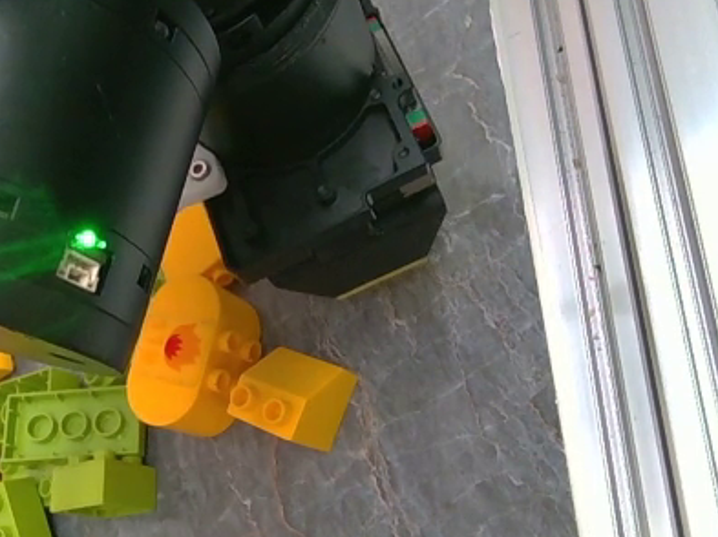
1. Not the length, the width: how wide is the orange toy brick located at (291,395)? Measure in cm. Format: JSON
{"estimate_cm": 4.1}
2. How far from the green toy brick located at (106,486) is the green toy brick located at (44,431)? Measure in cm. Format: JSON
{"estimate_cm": 5.4}
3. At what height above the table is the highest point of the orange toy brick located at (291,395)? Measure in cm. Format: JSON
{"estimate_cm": 3.3}
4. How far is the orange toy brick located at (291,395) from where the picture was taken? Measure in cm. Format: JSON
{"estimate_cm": 25.7}
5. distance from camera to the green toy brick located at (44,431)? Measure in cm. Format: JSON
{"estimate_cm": 32.8}
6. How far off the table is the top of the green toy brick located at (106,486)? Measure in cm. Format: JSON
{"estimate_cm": 3.2}
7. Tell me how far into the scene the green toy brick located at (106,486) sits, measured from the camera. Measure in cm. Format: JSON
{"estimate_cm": 29.3}
